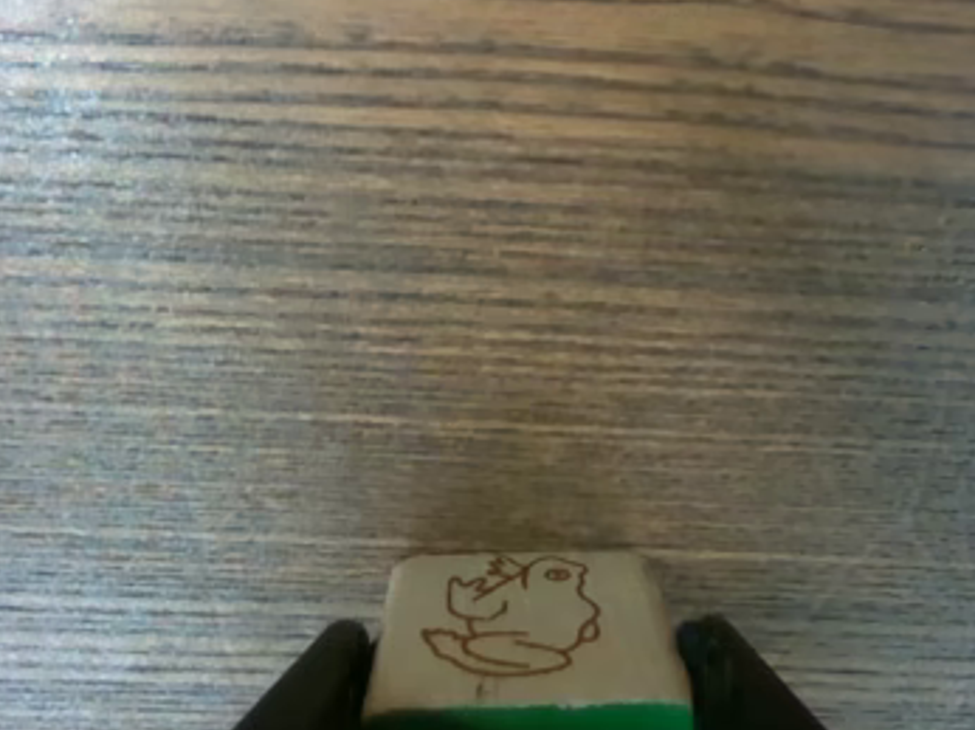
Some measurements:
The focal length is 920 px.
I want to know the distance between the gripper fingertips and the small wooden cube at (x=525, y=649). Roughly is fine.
1 centimeter.

